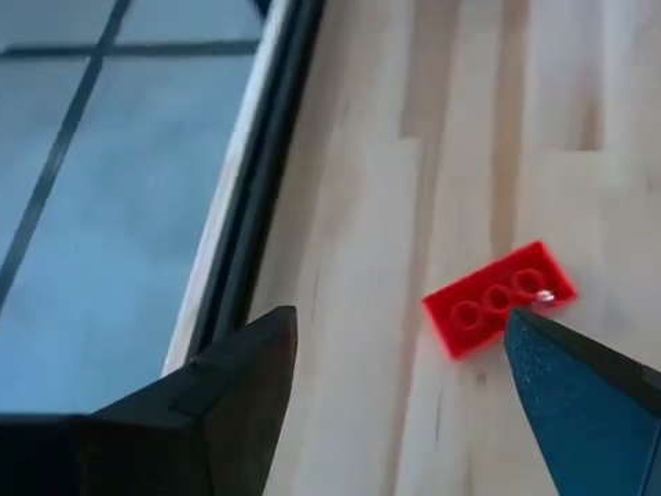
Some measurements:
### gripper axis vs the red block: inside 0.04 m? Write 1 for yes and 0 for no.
0

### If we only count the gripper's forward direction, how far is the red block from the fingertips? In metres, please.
0.092 m.

